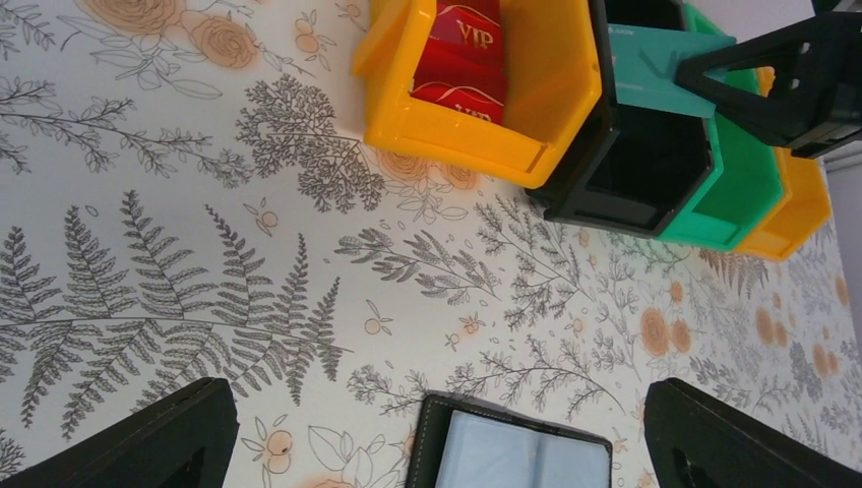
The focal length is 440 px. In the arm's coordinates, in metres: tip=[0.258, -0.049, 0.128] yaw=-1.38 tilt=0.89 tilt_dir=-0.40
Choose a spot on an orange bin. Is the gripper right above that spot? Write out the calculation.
Orange bin: pixel (515, 149)
Where the gripper would land: (283, 383)
Error right in the image: about 0.110 m
Error up in the image: about 0.125 m
Image right, in the arm's axes = (cos(yaw), sin(yaw)) = (cos(-1.38), sin(-1.38)) = (0.190, -0.982)
Image up, in the arm's axes = (-sin(yaw), cos(yaw)) = (0.982, 0.190)
Move = error right * image right + error up * image up = 0.110 * (0.190, -0.982) + 0.125 * (0.982, 0.190) = (0.144, -0.084) m
Goal = tip + move = (0.258, -0.049) + (0.144, -0.084) = (0.402, -0.133) m
Distance to move = sqrt(0.144^2 + (-0.084)^2) = 0.167 m
Lined up (within 0.02 m)? 0.167 >= 0.02, so no
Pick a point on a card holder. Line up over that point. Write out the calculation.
Card holder: pixel (483, 447)
Where the gripper would land: (283, 383)
Error right in the image: about 0.105 m
Error up in the image: about -0.037 m
Image right, in the arm's axes = (cos(yaw), sin(yaw)) = (cos(-1.38), sin(-1.38)) = (0.190, -0.982)
Image up, in the arm's axes = (-sin(yaw), cos(yaw)) = (0.982, 0.190)
Move = error right * image right + error up * image up = 0.105 * (0.190, -0.982) + (-0.037) * (0.982, 0.190) = (-0.016, -0.110) m
Goal = tip + move = (0.258, -0.049) + (-0.016, -0.110) = (0.242, -0.159) m
Distance to move = sqrt((-0.016)^2 + (-0.110)^2) = 0.111 m
Lined up before the move (within 0.02 m)? 0.111 >= 0.02, so no
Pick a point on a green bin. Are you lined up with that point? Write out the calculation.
Green bin: pixel (734, 198)
Where the gripper would land: (283, 383)
Error right in the image: about 0.376 m
Error up in the image: about 0.147 m
Image right, in the arm's axes = (cos(yaw), sin(yaw)) = (cos(-1.38), sin(-1.38)) = (0.190, -0.982)
Image up, in the arm's axes = (-sin(yaw), cos(yaw)) = (0.982, 0.190)
Move = error right * image right + error up * image up = 0.376 * (0.190, -0.982) + 0.147 * (0.982, 0.190) = (0.216, -0.341) m
Goal = tip + move = (0.258, -0.049) + (0.216, -0.341) = (0.474, -0.390) m
Distance to move = sqrt(0.216^2 + (-0.341)^2) = 0.404 m
Lined up (within 0.02 m)? 0.404 >= 0.02, so no
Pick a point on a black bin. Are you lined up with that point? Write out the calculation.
Black bin: pixel (632, 170)
Where the gripper would land: (283, 383)
Error right in the image: about 0.255 m
Error up in the image: about 0.154 m
Image right, in the arm's axes = (cos(yaw), sin(yaw)) = (cos(-1.38), sin(-1.38)) = (0.190, -0.982)
Image up, in the arm's axes = (-sin(yaw), cos(yaw)) = (0.982, 0.190)
Move = error right * image right + error up * image up = 0.255 * (0.190, -0.982) + 0.154 * (0.982, 0.190) = (0.200, -0.221) m
Goal = tip + move = (0.258, -0.049) + (0.200, -0.221) = (0.458, -0.270) m
Distance to move = sqrt(0.200^2 + (-0.221)^2) = 0.298 m
Lined up (within 0.02 m)? 0.298 >= 0.02, so no
